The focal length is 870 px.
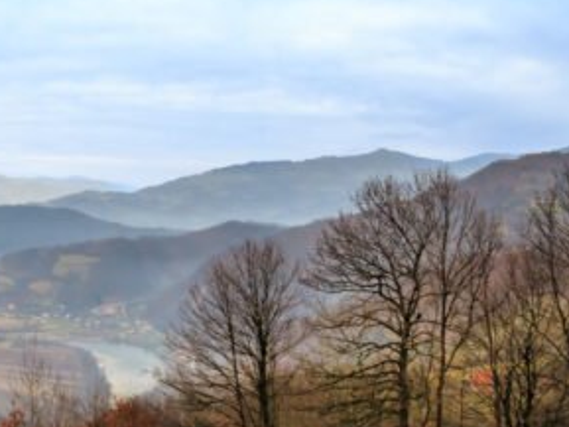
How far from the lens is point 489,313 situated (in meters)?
47.4

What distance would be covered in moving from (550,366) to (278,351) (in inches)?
592

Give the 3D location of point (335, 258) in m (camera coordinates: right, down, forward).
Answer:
(2.28, 2.28, 43.84)

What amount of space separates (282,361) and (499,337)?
1249 cm

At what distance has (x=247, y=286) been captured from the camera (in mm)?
46934

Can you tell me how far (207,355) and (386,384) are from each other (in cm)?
983

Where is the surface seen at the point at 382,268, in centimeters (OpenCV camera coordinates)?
(454, 274, 4374)

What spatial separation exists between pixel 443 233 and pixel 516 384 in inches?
339

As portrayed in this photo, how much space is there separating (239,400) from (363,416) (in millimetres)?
6228

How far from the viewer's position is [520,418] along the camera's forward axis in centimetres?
4499

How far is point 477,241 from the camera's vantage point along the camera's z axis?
47533mm

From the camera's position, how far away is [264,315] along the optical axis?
150ft

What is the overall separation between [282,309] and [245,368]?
3.88m

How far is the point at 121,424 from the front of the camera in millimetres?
44455

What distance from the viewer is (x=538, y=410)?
5478cm

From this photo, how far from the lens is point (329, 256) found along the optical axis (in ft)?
148

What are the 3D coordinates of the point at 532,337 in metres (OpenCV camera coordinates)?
(12.05, 6.26, 45.69)

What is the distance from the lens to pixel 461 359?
49705mm
